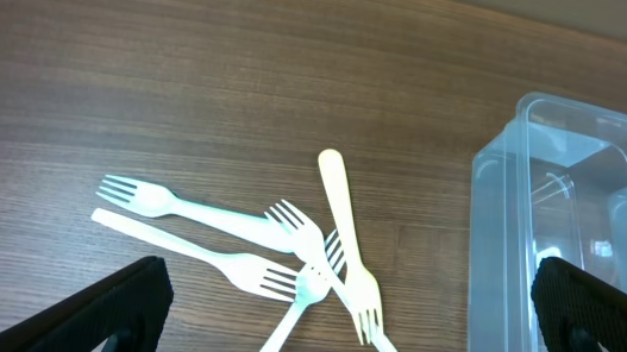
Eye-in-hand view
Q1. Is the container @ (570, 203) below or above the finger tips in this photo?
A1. Above.

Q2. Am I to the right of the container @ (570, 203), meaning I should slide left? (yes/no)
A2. No.

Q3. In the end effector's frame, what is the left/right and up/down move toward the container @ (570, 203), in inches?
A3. 8 inches to the right and 6 inches down.

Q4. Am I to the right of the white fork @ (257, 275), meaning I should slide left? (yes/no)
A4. Yes.

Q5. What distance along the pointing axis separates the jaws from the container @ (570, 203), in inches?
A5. Approx. 10 inches.

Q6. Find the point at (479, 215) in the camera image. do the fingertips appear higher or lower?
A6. Lower.

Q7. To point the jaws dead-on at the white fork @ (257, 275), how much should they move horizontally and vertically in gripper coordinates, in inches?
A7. 3 inches to the left and 6 inches down.

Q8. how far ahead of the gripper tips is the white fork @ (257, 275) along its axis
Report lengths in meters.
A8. Approx. 0.15 meters.

